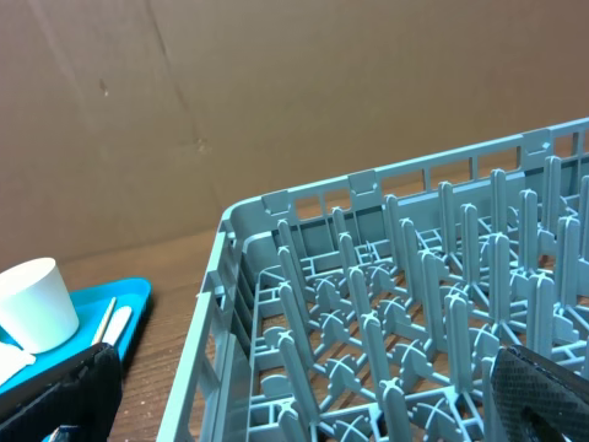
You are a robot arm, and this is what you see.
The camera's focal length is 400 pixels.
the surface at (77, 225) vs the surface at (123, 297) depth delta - 16 centimeters
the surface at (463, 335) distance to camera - 24 centimeters
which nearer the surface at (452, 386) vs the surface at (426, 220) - the surface at (452, 386)
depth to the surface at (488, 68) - 54 centimeters
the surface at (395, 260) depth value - 42 centimeters
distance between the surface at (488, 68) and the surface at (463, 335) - 45 centimeters
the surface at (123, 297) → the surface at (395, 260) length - 33 centimeters
